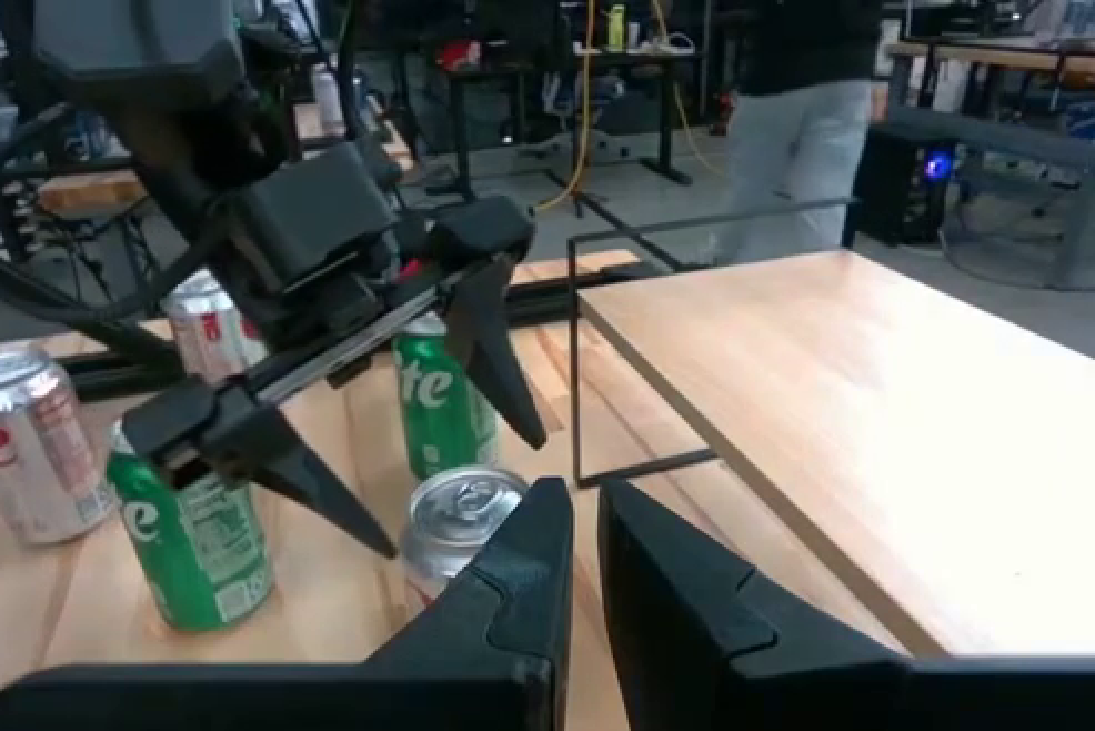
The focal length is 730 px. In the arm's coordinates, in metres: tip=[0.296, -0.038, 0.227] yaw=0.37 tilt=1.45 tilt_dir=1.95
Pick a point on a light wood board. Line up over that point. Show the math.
Light wood board: at (1009, 489)
Going straight down, the gripper lands: below the picture
Error right in the picture ~ 0.157 m
Error up in the picture ~ 0.127 m
Picture right, in the arm's axes = (cos(yaw), sin(yaw)) = (cos(0.37), sin(0.37)) = (0.932, 0.362)
Picture up, in the arm's axes = (-sin(yaw), cos(yaw)) = (-0.362, 0.932)
Move = error right * picture right + error up * picture up = 0.157 * (0.932, 0.362) + 0.127 * (-0.362, 0.932) = (0.100, 0.175) m
Target = tip + move = (0.296, -0.038) + (0.100, 0.175) = (0.396, 0.137) m
Distance to move = sqrt(0.100**2 + 0.175**2) = 0.202 m
Lined up before the move (within 0.02 m)? 0.202 >= 0.02, so no
